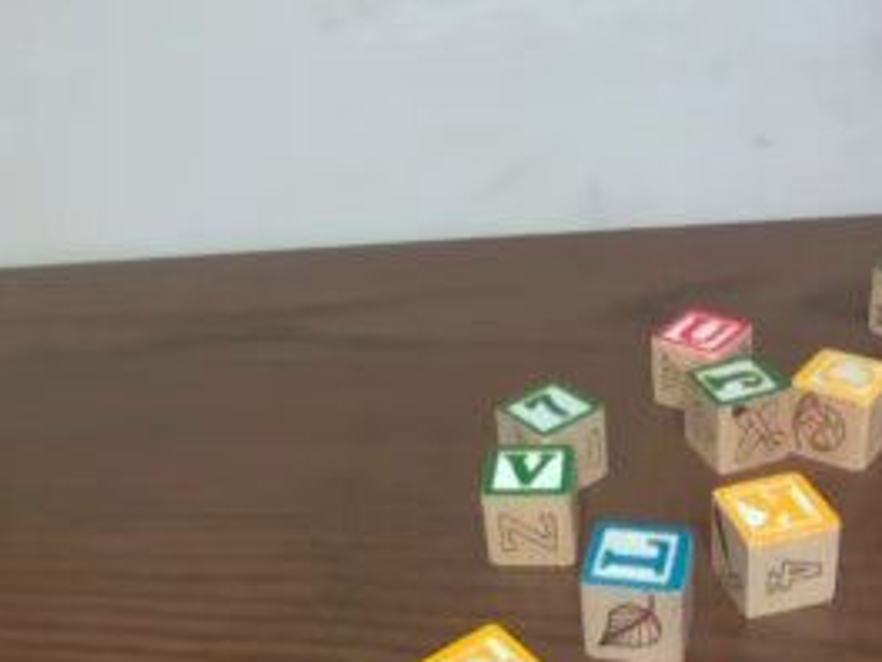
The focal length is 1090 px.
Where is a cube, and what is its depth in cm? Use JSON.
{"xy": [776, 523], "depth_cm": 32.9}
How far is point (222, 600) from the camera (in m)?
0.381
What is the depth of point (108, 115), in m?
0.622
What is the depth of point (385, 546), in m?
0.394
